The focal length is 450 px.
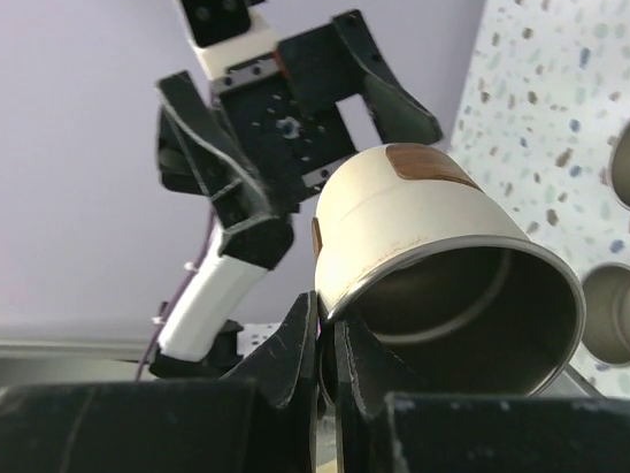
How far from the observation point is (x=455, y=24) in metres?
0.72

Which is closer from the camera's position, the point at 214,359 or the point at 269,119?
the point at 269,119

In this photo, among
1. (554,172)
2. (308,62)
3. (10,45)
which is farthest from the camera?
(10,45)

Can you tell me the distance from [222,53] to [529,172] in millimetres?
417

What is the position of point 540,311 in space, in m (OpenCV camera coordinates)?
(0.074, 0.024, 0.144)

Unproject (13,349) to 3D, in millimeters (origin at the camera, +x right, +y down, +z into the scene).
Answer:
(-540, 202, 816)

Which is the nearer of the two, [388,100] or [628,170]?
[388,100]

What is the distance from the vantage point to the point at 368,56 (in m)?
0.28

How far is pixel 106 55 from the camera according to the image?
2.194 feet

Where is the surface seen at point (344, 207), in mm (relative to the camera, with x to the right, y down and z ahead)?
(10, -9, 147)

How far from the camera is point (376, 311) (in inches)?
6.80

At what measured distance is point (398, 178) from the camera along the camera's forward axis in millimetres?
142

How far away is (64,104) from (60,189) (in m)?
0.14

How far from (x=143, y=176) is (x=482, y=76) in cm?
55.7

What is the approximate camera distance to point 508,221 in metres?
0.12

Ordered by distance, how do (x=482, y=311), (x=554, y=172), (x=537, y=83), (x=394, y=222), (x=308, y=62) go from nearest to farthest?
(x=394, y=222) → (x=482, y=311) → (x=308, y=62) → (x=554, y=172) → (x=537, y=83)

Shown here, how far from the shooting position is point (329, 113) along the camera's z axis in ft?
1.02

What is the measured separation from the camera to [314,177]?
0.30 meters

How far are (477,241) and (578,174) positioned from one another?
0.44 m

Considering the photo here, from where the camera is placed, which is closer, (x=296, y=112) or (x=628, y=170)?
(x=296, y=112)

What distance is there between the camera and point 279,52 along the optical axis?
0.964 feet

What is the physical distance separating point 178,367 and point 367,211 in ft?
1.49

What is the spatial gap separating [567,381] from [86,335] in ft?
2.60
